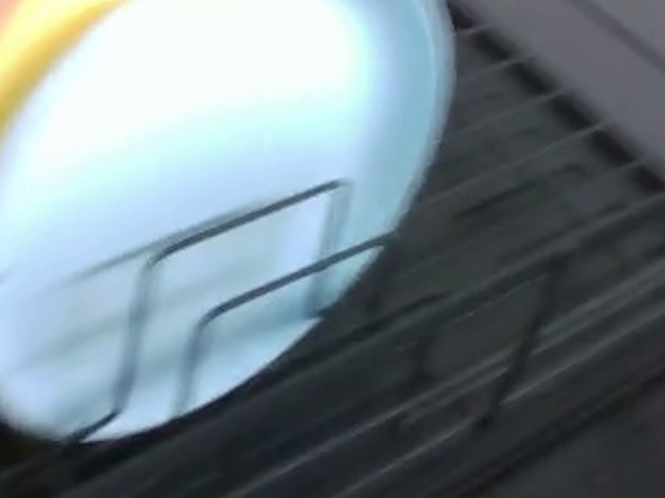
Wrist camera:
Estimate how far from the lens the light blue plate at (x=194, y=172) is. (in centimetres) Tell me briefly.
The distance from the camera to the light blue plate at (x=194, y=172) is 45.5 cm.
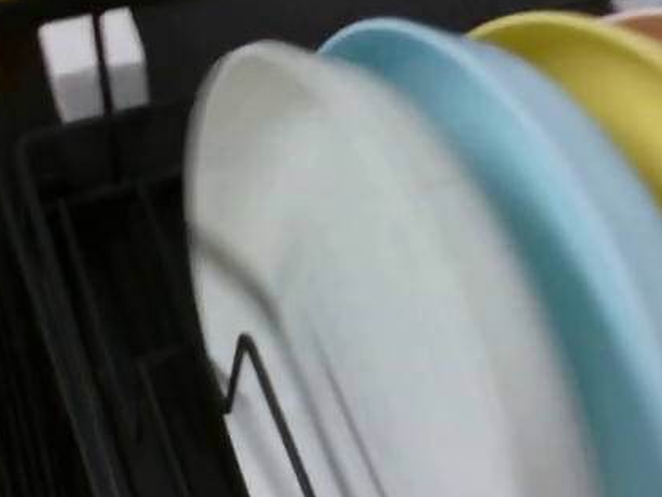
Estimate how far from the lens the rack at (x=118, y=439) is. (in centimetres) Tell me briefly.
The distance from the camera to the rack at (x=118, y=439) is 32.6 cm.
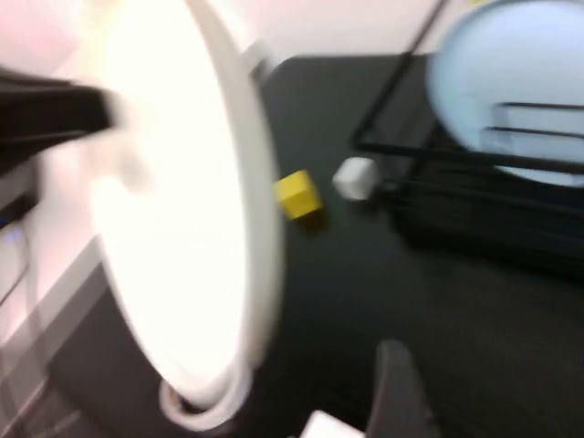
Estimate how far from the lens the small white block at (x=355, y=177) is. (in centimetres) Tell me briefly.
The distance from the camera to the small white block at (x=355, y=177) is 60.9 cm.
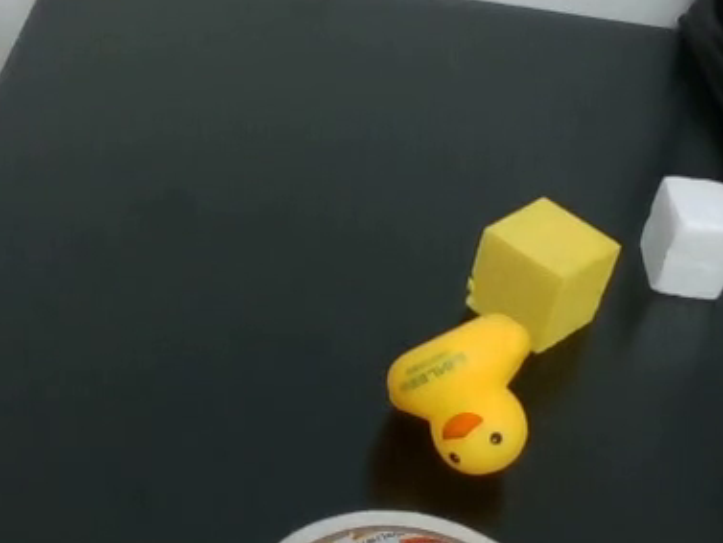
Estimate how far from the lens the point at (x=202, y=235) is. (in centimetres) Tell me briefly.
The distance from the camera to the point at (x=202, y=235) is 45.2 cm.
